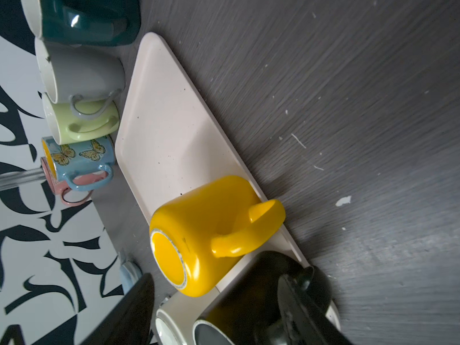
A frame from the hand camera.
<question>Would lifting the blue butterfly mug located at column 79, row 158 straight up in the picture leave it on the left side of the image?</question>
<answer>Yes</answer>
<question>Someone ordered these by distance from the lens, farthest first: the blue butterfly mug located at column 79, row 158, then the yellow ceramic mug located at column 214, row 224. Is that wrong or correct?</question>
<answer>Correct</answer>
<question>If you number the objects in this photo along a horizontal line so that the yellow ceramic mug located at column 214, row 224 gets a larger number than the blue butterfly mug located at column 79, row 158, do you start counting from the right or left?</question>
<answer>Left</answer>
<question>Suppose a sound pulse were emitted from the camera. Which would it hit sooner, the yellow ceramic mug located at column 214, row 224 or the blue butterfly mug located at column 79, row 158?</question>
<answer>The yellow ceramic mug</answer>
